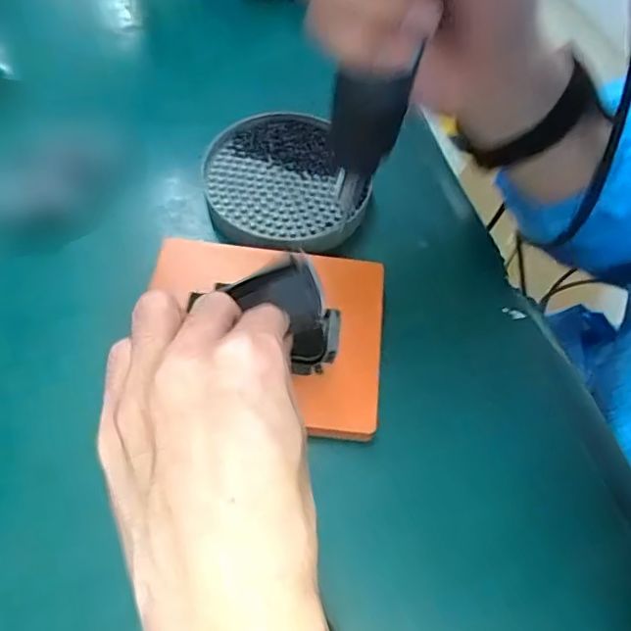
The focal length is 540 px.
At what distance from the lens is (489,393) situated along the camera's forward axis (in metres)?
0.329

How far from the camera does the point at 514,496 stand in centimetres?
30.2

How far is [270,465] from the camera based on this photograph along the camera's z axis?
0.180 metres

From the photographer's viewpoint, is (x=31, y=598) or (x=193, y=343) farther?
(x=31, y=598)

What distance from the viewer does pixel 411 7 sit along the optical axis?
193 mm

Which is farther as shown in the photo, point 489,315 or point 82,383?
point 489,315

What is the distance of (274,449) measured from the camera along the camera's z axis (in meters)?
0.182

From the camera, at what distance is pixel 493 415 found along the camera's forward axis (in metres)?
0.324

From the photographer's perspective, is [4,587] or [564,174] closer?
[4,587]

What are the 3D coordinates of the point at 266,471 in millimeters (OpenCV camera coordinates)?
(-16, 51, 179)

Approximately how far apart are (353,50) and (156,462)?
16.3 cm

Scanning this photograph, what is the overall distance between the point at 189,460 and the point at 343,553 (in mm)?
139

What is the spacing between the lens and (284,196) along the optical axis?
37.4 centimetres

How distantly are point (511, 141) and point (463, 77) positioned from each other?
2.38 inches

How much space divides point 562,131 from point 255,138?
20.9 cm

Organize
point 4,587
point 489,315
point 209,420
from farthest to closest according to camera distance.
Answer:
point 489,315 > point 4,587 > point 209,420

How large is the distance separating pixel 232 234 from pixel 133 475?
20.1 cm

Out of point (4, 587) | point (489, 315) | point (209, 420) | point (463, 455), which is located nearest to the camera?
point (209, 420)

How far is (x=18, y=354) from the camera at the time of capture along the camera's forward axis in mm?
314

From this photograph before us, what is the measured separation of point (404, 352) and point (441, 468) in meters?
0.071

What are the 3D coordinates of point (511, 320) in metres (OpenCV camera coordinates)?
(0.126, 0.003, 0.348)

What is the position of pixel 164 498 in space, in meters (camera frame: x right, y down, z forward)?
(-0.050, 0.060, 0.179)

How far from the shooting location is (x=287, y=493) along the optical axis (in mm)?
180
